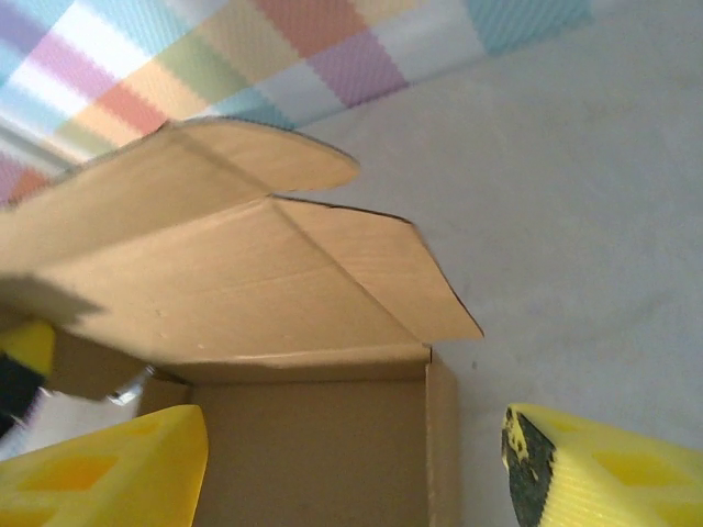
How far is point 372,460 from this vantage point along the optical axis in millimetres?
311

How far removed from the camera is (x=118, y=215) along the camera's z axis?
0.611 ft

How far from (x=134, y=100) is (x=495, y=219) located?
524 millimetres

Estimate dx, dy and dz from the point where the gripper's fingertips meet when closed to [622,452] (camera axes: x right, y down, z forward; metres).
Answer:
(0.044, -0.004, -0.023)

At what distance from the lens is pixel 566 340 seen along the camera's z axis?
27.0cm

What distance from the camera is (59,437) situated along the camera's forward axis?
0.617 meters

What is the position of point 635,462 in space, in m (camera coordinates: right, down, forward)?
(0.047, 0.032, 0.070)

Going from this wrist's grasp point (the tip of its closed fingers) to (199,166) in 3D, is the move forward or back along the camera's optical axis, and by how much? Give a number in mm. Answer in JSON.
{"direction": "forward", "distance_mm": 54}

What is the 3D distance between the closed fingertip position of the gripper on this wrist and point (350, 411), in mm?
257

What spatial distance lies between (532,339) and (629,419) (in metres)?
0.069

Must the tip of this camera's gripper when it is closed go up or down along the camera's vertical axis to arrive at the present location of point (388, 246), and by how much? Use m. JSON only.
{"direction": "up", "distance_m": 0.042}

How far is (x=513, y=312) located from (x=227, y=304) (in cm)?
19.1

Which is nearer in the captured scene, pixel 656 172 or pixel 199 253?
pixel 199 253

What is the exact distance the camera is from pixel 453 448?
0.275m

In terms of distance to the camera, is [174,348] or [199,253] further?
[174,348]

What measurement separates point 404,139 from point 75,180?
328 millimetres

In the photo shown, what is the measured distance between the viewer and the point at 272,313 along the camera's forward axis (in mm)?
254

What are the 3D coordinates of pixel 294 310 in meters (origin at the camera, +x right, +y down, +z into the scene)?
(-0.029, 0.026, 0.245)

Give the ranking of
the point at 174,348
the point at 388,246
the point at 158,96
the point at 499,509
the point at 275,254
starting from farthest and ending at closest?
the point at 158,96 > the point at 174,348 > the point at 499,509 > the point at 275,254 > the point at 388,246

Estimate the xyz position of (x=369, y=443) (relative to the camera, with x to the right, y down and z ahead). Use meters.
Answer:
(0.017, 0.131, 0.317)

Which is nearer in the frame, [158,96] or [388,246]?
[388,246]

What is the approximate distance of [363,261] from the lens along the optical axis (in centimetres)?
18.6

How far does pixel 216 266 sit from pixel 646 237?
25.7 centimetres

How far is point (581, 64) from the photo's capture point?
1.133ft

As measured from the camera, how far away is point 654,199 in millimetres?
272

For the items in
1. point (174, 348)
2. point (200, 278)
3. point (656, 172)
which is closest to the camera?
point (200, 278)

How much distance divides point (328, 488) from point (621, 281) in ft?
0.809
